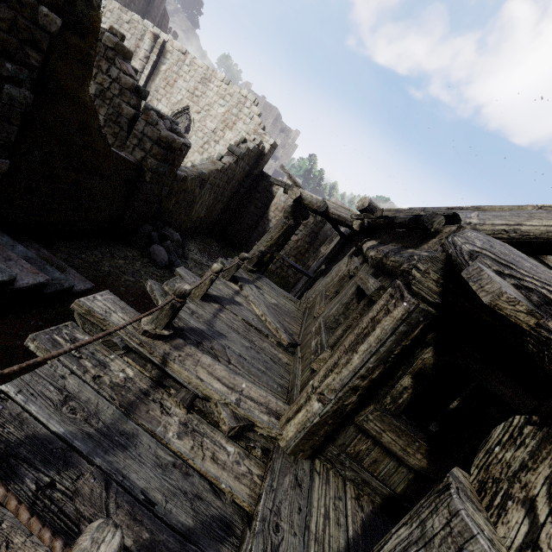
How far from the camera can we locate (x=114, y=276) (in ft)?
27.6

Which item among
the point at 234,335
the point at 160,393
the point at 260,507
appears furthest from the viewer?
the point at 234,335

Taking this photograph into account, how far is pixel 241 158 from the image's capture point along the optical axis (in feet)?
53.3

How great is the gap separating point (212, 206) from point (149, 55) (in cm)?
1118

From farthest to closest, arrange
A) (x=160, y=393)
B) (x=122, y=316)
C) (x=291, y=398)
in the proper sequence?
1. (x=291, y=398)
2. (x=122, y=316)
3. (x=160, y=393)

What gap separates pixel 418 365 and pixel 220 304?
3458mm

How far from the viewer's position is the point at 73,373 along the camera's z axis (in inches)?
105

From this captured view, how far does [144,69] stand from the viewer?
18500mm

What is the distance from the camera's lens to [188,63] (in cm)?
1827

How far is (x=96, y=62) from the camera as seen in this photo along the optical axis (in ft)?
31.6

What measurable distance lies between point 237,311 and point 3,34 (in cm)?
600

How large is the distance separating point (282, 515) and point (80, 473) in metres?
1.73

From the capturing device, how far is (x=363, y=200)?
7422 millimetres

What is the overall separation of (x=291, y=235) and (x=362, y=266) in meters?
6.71

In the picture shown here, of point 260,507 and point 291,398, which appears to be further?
point 291,398

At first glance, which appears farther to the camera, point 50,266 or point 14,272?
point 50,266

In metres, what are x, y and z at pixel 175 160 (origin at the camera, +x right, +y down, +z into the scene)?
(-3.75, -4.30, 10.30)

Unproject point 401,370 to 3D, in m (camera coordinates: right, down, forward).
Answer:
(1.47, 1.10, 3.23)

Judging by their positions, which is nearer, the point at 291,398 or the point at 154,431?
the point at 154,431

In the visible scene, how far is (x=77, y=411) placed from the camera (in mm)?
2381

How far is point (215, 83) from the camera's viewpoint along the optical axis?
1817 cm

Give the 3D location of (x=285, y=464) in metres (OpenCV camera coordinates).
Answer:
(0.11, 2.03, 2.97)

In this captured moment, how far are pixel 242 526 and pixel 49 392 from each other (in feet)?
6.70
